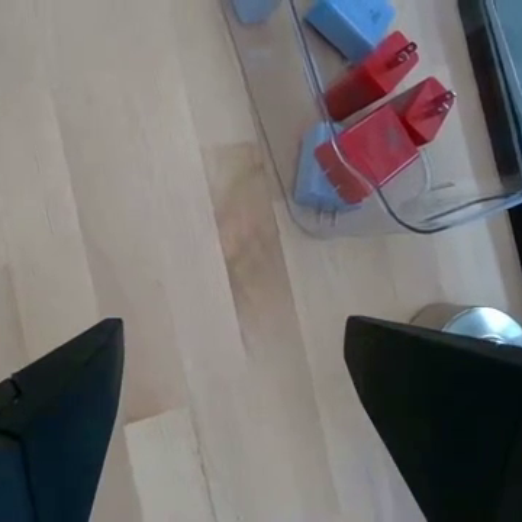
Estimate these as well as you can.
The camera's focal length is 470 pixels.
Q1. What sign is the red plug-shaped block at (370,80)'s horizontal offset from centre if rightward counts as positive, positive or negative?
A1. positive

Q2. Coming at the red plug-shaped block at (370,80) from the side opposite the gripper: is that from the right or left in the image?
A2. right

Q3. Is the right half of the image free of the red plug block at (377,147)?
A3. no

